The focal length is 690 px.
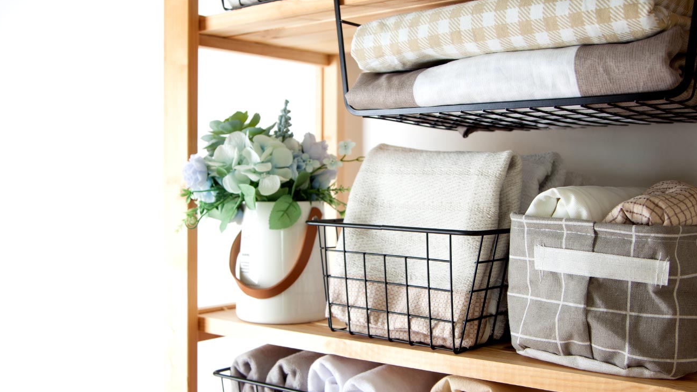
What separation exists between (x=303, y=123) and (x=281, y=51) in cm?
22

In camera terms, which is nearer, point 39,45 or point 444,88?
point 444,88

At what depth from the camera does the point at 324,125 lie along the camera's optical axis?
1.35m

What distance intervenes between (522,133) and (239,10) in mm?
482

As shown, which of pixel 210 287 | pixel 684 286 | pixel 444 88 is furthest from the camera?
pixel 210 287

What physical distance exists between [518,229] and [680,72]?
0.23 m

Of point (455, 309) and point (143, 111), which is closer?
point (455, 309)

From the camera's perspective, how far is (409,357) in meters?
0.83

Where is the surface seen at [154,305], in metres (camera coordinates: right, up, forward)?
(-0.44, -0.25, 1.56)

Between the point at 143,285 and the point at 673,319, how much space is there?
120cm

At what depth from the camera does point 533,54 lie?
73 centimetres

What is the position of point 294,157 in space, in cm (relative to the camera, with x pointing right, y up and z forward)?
(-8, 6, 105)

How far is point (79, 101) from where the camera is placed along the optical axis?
1.63 m

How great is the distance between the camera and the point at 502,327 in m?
0.86

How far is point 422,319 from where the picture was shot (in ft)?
2.78

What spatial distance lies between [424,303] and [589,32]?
1.20ft

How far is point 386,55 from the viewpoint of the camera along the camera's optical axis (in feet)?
2.81

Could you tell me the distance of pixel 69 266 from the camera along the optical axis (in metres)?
1.64

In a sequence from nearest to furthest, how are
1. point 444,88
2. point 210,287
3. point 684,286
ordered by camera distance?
1. point 684,286
2. point 444,88
3. point 210,287

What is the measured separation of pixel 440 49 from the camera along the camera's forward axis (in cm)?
81

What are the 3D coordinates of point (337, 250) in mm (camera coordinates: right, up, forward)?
(-15, -72, 916)

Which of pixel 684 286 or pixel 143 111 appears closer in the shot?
pixel 684 286

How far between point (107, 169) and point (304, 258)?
787mm
